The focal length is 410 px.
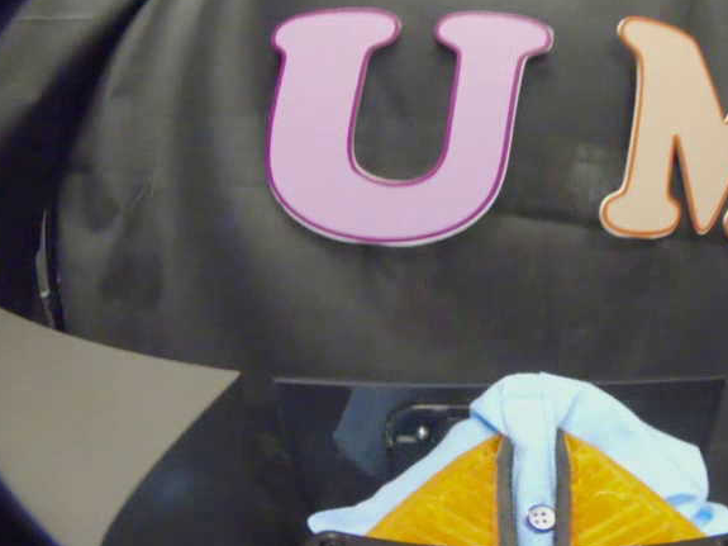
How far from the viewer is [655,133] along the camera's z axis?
1.139 feet

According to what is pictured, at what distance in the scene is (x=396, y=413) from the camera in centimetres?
28.1

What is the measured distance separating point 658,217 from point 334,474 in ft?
1.468

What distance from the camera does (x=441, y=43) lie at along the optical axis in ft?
1.268

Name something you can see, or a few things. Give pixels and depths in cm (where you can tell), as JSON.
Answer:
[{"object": "black cloth wall", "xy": [209, 309], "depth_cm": 50.5}, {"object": "buttoned shirt", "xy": [603, 436]}]

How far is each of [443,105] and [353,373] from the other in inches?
14.13

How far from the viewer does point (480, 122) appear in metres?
0.395

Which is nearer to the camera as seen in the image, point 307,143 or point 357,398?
point 357,398

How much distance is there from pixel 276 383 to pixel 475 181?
0.960 ft

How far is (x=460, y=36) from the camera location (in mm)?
376

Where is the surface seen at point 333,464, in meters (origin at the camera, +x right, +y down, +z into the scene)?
(-0.038, 0.163, 0.292)

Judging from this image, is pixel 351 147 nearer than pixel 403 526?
No

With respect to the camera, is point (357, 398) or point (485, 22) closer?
point (357, 398)

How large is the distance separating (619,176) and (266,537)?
53.6cm

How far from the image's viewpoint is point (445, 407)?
0.275 meters

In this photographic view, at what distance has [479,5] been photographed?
36.8 cm

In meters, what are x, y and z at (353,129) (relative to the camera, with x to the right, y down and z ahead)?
(-0.022, -0.172, 0.428)

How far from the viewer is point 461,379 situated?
47.1cm
